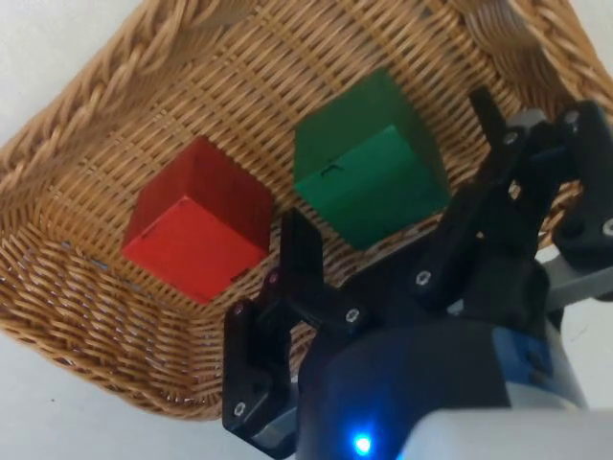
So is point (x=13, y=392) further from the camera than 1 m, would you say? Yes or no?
no
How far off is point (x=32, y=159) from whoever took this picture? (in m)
0.244 m
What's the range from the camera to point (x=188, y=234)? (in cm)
26.2 cm
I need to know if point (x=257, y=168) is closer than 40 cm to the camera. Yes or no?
yes
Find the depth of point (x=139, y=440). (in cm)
50.6 cm
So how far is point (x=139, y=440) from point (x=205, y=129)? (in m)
0.328 m
